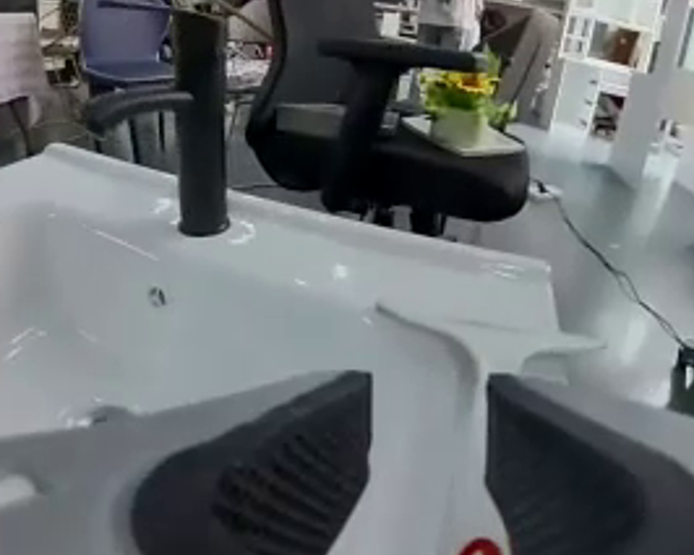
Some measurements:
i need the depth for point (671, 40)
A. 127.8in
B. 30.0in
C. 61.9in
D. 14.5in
C. 61.9in
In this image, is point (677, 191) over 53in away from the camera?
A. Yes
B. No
A. Yes
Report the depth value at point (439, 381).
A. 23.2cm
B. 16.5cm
A. 23.2cm
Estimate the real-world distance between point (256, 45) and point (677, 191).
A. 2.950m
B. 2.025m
A. 2.950m
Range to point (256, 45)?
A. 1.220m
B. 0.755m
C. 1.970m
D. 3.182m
C. 1.970m
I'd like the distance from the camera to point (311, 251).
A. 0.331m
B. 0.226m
A. 0.331m
